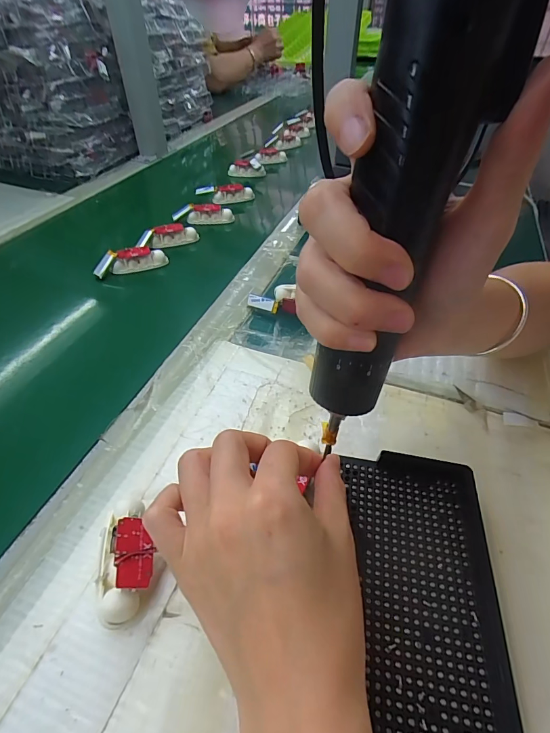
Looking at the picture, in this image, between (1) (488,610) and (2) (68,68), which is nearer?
(1) (488,610)

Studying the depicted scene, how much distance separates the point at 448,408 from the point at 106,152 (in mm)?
713

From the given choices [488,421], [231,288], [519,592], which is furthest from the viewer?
[231,288]

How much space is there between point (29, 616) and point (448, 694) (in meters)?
0.20

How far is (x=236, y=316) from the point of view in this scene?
1.244 feet

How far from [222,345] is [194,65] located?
919mm

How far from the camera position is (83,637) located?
0.627 ft

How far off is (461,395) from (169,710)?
0.27 metres

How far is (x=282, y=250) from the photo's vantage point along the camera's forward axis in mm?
472

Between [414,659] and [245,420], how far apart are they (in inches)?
6.68

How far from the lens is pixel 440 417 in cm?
29.7

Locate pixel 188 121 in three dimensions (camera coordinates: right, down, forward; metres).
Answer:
(-0.207, -0.587, 0.913)

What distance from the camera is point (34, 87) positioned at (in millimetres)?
563

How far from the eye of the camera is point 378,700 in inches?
6.54

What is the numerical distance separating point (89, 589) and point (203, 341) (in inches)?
8.13

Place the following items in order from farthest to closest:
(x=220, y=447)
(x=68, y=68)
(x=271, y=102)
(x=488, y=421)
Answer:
(x=271, y=102) → (x=68, y=68) → (x=488, y=421) → (x=220, y=447)

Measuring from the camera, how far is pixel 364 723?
0.417 feet

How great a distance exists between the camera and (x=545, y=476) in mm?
259

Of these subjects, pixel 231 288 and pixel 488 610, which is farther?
pixel 231 288

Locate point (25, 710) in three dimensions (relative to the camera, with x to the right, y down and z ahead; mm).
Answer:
(-112, 154, 171)

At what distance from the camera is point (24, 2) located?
53.4cm

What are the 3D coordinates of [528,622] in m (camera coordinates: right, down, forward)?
(0.132, 0.133, 0.198)

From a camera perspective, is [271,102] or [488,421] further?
[271,102]
